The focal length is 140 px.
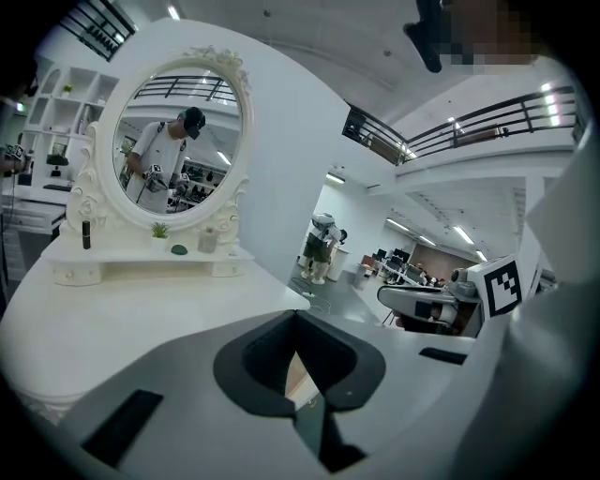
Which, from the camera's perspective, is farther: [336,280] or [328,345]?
[336,280]

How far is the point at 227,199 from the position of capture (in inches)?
21.08

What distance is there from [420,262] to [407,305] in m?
5.881

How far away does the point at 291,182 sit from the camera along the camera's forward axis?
2.787 feet

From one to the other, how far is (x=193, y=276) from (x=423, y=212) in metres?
4.891

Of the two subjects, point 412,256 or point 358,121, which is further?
point 412,256

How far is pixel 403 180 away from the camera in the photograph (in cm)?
226.2

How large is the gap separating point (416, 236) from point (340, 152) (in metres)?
4.149

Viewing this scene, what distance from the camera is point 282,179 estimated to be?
82.7 centimetres

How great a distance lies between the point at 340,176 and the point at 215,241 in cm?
376.4

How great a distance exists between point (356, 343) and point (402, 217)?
5.350m

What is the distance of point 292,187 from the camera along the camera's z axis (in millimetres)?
861

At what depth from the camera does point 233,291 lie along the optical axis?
1.558ft

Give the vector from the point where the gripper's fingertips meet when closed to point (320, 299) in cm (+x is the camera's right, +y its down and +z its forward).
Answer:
(36.3, 91.6, 204.8)

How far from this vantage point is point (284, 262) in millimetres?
971

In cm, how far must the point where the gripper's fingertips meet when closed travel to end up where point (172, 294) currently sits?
45.0

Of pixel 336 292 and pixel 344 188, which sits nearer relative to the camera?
pixel 336 292

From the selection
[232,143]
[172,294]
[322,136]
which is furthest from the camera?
[322,136]

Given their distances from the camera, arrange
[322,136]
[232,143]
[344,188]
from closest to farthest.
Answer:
1. [232,143]
2. [322,136]
3. [344,188]

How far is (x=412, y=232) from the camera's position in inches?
163.61

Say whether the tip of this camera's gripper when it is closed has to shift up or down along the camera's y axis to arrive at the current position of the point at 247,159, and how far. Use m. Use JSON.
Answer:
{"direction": "up", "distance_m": 0.394}

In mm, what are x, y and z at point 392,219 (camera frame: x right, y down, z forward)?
(3084, -638, 4055)

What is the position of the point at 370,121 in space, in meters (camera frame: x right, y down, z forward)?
(1.585, -2.548, 2.311)

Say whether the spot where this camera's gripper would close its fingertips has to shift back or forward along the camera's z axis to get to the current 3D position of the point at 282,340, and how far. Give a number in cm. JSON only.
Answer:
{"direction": "back", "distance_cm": 2.7}

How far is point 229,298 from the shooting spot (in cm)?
42.7

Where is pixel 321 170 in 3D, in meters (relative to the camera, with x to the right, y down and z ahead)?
(0.162, -0.471, 0.894)

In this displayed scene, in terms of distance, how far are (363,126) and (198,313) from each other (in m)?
3.666
